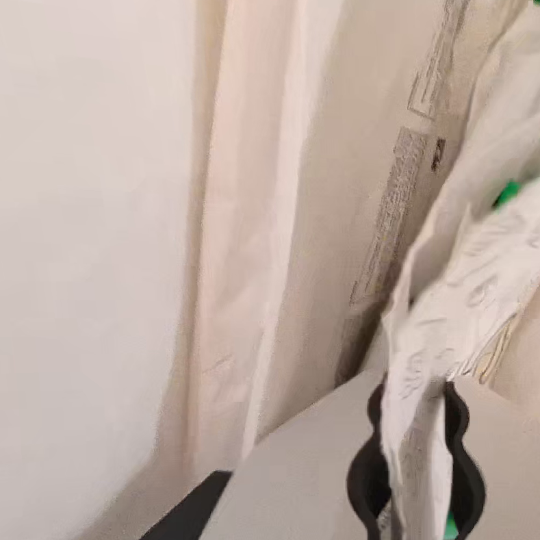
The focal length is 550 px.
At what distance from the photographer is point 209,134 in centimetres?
9.9

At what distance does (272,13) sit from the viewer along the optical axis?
3.83 inches

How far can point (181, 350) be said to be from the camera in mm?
106

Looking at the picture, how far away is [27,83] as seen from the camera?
3.08 inches
